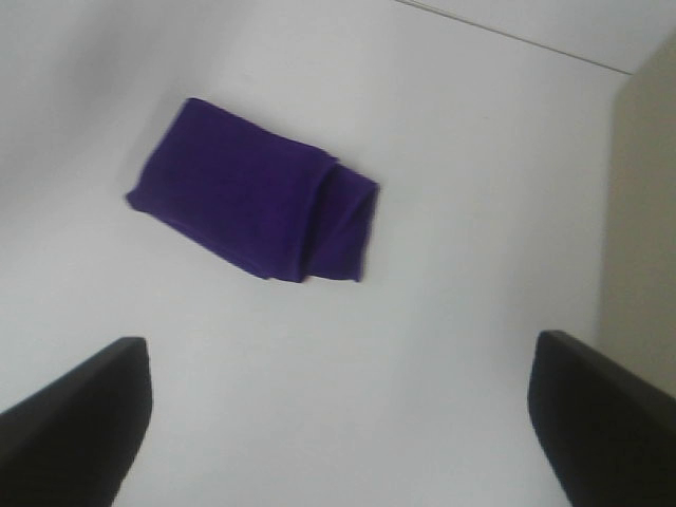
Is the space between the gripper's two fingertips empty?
Yes, it's empty.
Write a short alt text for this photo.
A folded purple cloth lies on a pale surface in front of two dark gripper fingers.
the depth at the whole towel located at column 254, row 192 (mm)? Number only.
455
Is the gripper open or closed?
The gripper is open, with its two dark fingers spread well apart.
I'd like to know the width of the whole towel located at column 254, row 192. Report lengths in mm. Number only.
122
